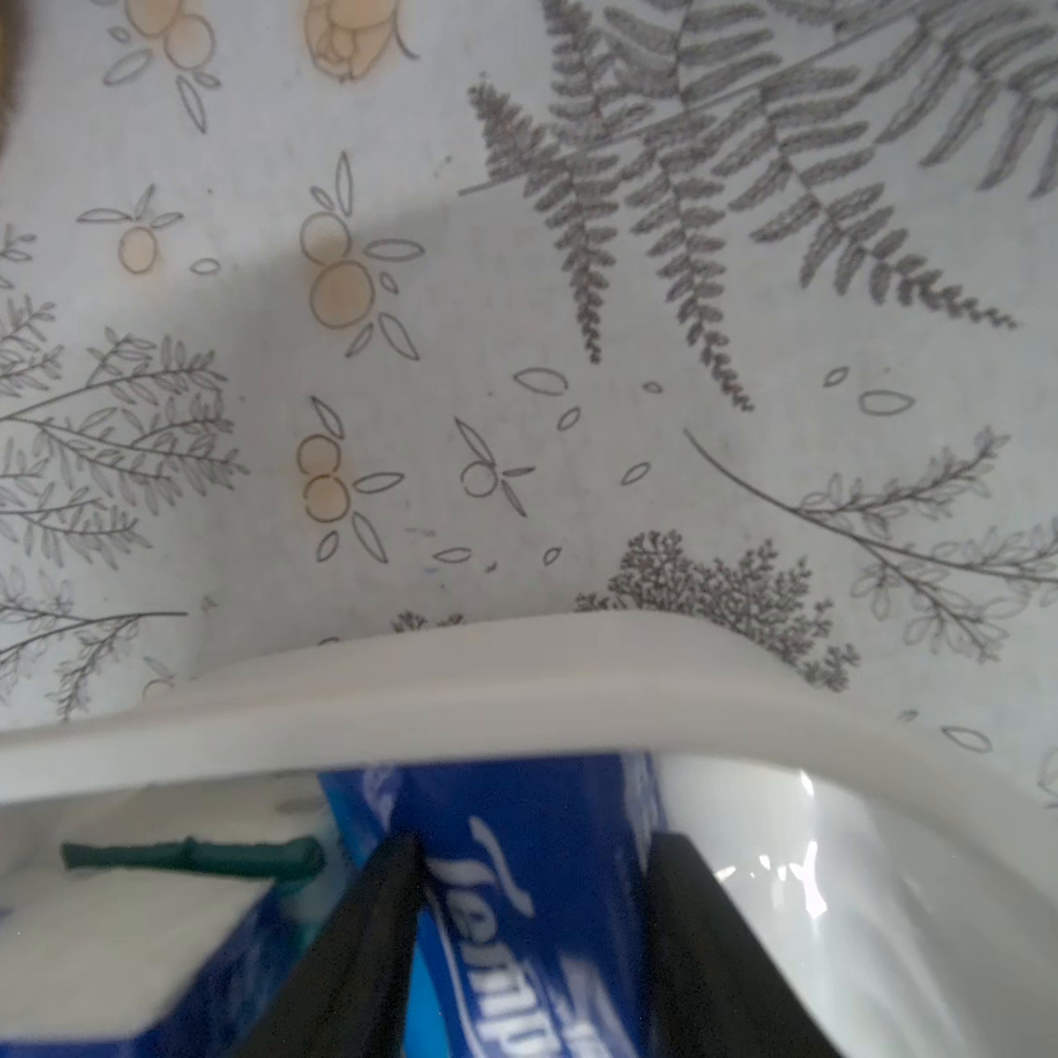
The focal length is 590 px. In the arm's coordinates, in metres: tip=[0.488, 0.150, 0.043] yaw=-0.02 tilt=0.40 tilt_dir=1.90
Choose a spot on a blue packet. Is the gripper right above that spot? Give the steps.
Blue packet: pixel (547, 805)
Going straight down, the gripper lands at: (536, 866)
Offset right in the picture ≈ 0.004 m
Offset up in the picture ≈ 0.019 m
Picture right, in the arm's axes = (cos(yaw), sin(yaw)) = (cos(-0.02), sin(-0.02)) = (1.000, -0.020)
Picture up, in the arm's axes = (-sin(yaw), cos(yaw)) = (0.020, 1.000)
Move = offset right × picture right + offset up × picture up = 0.004 × (1.000, -0.020) + 0.019 × (0.020, 1.000) = (0.004, 0.019) m
Target = tip + move = (0.488, 0.150) + (0.004, 0.019) = (0.492, 0.169) m
Length of the move = √(0.004² + 0.019²) = 0.019 m
Lined up (within 0.02 m)? 0.019 < 0.02, so yes
